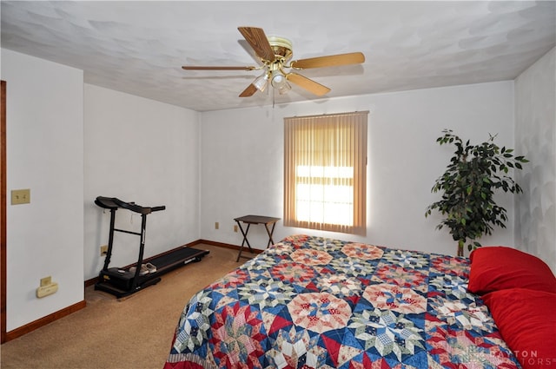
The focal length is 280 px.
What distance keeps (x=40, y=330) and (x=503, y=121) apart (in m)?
5.02

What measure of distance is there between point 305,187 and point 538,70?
2.74m

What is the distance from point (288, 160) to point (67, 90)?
2.72 m

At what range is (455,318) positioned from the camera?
1464 mm

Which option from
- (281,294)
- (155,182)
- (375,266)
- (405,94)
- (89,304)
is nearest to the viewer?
(281,294)

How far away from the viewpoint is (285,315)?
1.49 metres

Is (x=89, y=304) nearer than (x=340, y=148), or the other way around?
(x=89, y=304)

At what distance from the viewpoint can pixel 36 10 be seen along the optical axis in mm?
1722

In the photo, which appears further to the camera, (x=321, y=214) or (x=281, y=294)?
(x=321, y=214)

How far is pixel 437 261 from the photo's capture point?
2.30 m

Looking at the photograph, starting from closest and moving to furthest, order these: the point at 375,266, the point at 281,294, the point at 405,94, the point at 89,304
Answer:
the point at 281,294 < the point at 375,266 < the point at 89,304 < the point at 405,94

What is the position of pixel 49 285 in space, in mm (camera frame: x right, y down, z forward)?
(-2096, 923, 2549)

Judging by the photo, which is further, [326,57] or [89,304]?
[89,304]

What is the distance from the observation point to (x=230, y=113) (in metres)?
4.69

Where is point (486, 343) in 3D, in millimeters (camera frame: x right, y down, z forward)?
(950, 723, 1266)

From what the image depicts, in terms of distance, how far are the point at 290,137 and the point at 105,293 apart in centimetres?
306

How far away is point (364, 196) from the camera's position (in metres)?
3.74

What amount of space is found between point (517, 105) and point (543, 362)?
2895mm

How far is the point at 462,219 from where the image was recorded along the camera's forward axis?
8.83ft

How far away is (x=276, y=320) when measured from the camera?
1463 millimetres

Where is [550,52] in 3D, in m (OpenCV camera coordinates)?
(2.21, -1.07, 2.26)

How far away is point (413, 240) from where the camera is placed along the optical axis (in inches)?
140

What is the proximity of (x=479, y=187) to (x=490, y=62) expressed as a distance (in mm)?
1137
